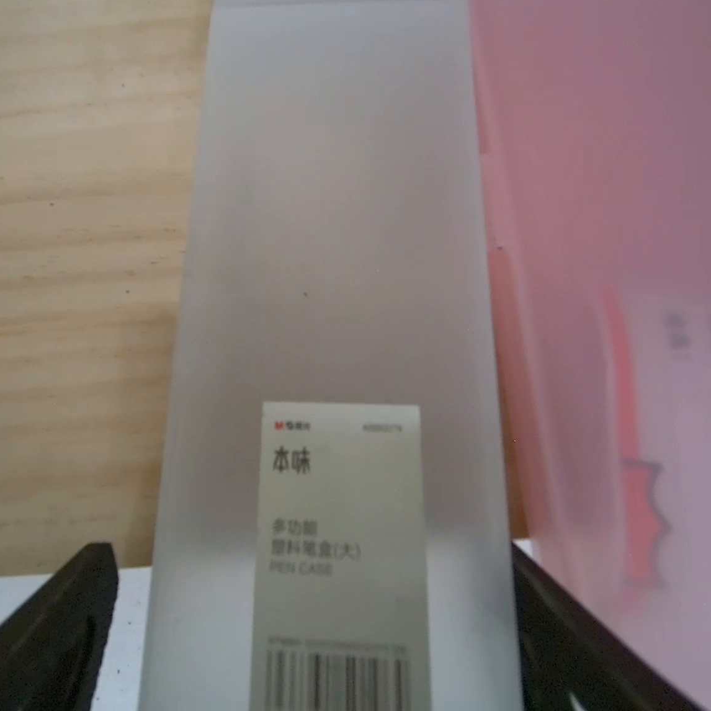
(1) In the left-right direction, how far is the pink case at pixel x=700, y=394 from the fingers?
Solution: Right 88mm.
(2) What's the along-axis gap between the gripper tips and the pink case?
Solution: Approx. 13mm.
